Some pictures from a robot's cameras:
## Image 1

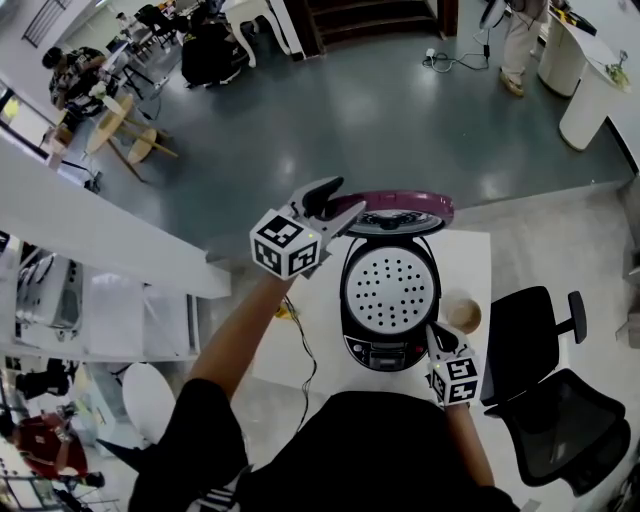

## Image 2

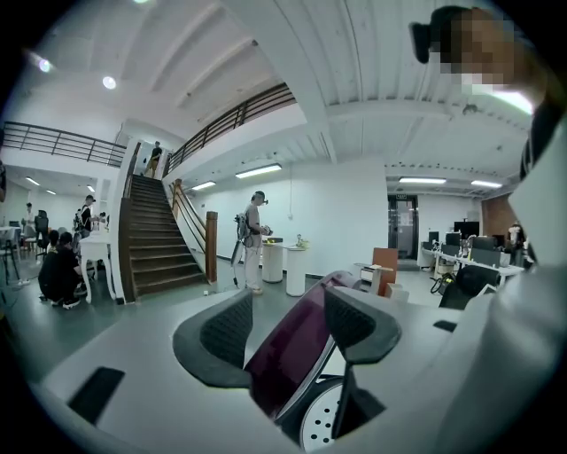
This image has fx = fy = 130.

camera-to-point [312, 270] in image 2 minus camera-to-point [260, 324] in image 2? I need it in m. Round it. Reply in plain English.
Around 1.4m deeper.
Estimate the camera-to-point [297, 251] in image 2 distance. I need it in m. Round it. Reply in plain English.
I'd say 1.9m.
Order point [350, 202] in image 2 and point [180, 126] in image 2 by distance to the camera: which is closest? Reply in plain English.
Point [350, 202] in image 2, by the look of it.
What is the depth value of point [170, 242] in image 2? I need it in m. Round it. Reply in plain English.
Looks like 2.2m.
